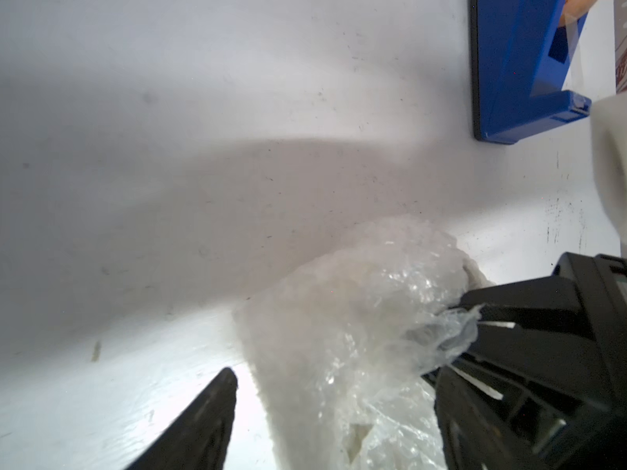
Quick one: fingertip distance to the blue tape dispenser? Roughly is fine.

24 cm

